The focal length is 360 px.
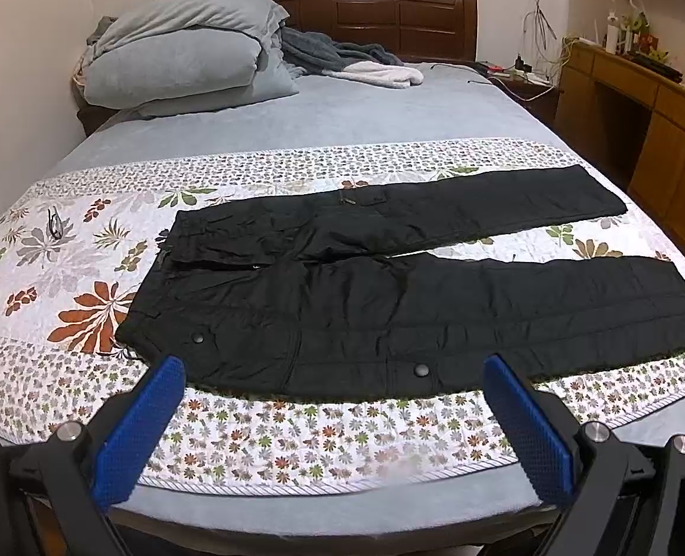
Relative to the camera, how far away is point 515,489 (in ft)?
1.013

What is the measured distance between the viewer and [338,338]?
1.448ft

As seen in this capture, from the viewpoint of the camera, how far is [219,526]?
28.3 cm

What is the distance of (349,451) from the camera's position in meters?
0.354

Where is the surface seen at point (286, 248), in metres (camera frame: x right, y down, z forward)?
(-0.090, -0.047, 0.573)

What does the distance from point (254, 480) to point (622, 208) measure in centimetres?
92.5

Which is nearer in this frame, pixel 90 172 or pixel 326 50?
pixel 90 172

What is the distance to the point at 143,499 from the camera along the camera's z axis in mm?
293

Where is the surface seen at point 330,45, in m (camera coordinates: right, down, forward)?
(-0.053, -1.160, 1.529)

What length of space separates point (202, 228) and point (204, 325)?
26.0 cm

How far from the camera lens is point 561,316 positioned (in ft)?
1.454

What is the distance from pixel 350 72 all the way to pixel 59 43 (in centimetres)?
177.7

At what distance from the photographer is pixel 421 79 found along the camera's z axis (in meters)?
1.444

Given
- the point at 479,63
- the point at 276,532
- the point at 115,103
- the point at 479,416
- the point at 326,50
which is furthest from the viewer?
the point at 479,63

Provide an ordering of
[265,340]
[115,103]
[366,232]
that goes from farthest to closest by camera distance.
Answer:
[115,103] → [366,232] → [265,340]

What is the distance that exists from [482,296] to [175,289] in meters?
0.457

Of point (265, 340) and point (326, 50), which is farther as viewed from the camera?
point (326, 50)

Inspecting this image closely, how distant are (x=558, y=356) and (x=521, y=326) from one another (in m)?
0.068

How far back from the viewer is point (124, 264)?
0.587m

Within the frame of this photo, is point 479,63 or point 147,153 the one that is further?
point 479,63

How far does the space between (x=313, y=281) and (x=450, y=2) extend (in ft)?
7.135

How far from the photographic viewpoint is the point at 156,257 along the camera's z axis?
1.926ft

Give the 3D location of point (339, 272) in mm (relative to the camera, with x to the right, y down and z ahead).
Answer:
(-5, -8, 537)
